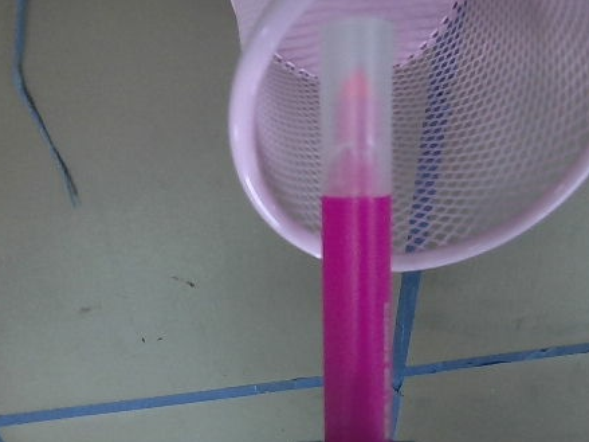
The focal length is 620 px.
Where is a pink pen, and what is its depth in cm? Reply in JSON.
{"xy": [356, 45], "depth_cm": 13.0}
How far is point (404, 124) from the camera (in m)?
0.21
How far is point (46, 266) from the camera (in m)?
0.28
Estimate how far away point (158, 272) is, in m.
0.29
